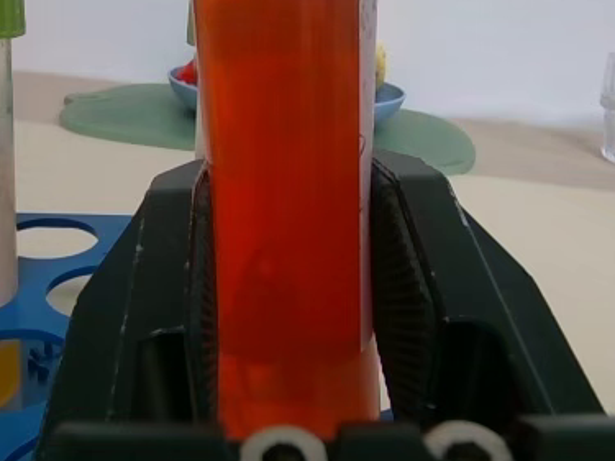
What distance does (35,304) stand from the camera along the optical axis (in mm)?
150

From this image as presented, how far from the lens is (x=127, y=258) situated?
74 mm

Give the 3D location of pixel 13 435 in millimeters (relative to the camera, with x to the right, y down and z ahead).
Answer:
(-47, 33, 103)

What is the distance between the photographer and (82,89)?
570 mm

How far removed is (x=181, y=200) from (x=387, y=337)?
0.105ft

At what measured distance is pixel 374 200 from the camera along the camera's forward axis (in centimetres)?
9.1

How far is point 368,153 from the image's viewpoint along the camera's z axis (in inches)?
3.48

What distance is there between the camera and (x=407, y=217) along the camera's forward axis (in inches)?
3.19

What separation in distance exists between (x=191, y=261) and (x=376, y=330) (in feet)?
0.104

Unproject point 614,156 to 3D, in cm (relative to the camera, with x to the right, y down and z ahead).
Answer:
(22.8, -5.6, 51.3)

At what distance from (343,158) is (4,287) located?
10.2cm

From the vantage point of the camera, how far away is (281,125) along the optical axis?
8.2 cm

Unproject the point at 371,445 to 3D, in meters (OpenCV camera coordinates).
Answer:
(0.005, 0.019, 0.061)

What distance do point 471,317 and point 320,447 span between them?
0.020m

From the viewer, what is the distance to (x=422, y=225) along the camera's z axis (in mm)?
78

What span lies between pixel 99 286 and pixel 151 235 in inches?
0.42

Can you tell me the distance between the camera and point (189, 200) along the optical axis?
85mm

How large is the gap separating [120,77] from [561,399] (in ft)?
1.990
